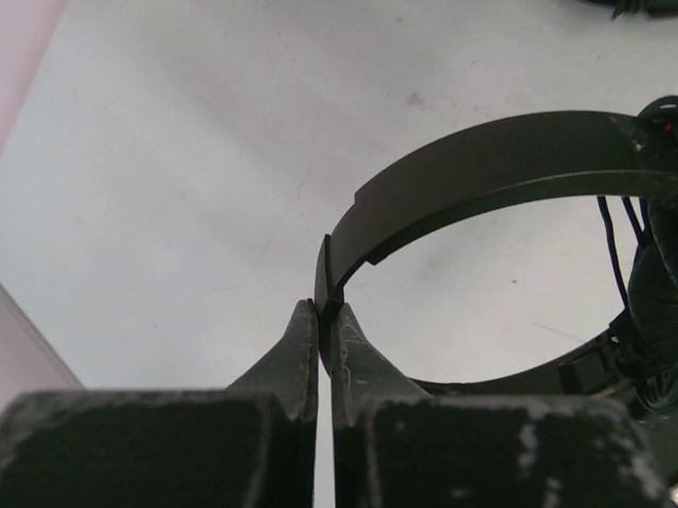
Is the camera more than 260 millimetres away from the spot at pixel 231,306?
yes
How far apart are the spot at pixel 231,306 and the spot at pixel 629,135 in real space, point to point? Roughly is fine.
42 centimetres
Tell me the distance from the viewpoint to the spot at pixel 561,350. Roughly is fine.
36 centimetres
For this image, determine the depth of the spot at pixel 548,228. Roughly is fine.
36 centimetres
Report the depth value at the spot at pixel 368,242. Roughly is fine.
12 centimetres
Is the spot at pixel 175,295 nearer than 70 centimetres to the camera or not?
yes
